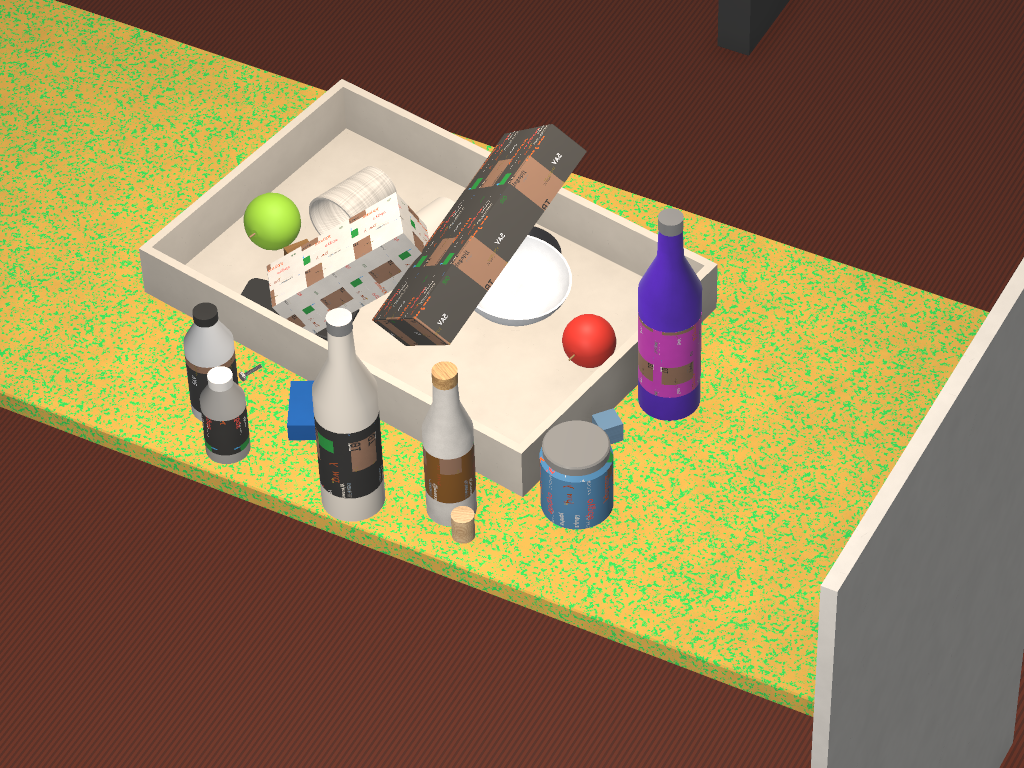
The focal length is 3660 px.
Estimate the camera's range to the block at column 609, row 424. Answer: About 14.4 feet.
Estimate the physical length of the box at column 347, row 264 from the picture. Answer: About 0.7 feet.
Distance of the cylinder at column 463, row 524 from the lens? Answer: About 14.0 feet.
